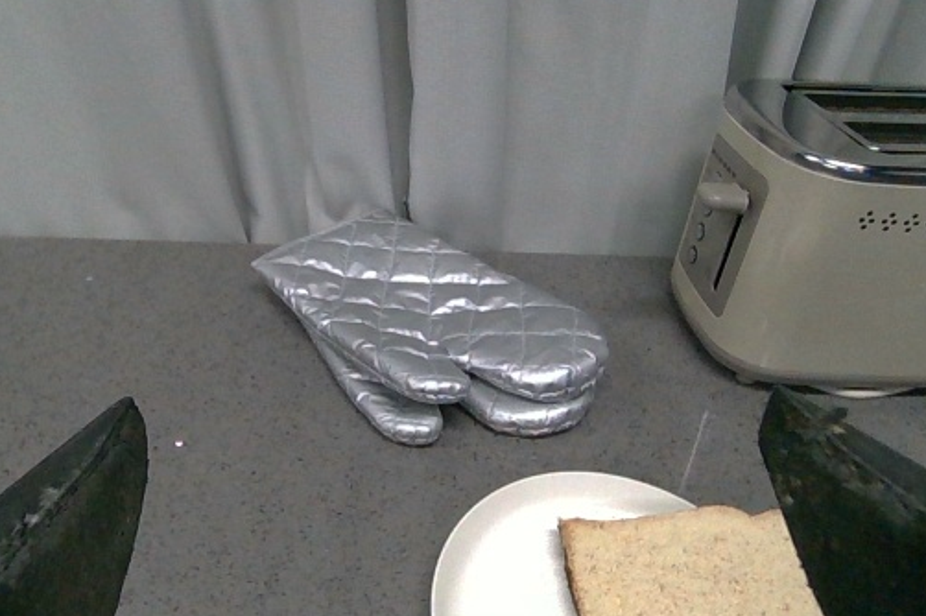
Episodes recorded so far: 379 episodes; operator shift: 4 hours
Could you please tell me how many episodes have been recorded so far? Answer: 379 episodes
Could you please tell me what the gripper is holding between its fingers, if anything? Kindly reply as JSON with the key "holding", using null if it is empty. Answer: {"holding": null}
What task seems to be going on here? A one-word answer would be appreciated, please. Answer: Toasting
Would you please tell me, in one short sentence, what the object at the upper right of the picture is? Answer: It is a beige toaster with a shiny metal top.
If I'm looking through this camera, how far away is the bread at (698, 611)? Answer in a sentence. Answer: The bread at (698, 611) appears at a camera distance of 0.364 meters.
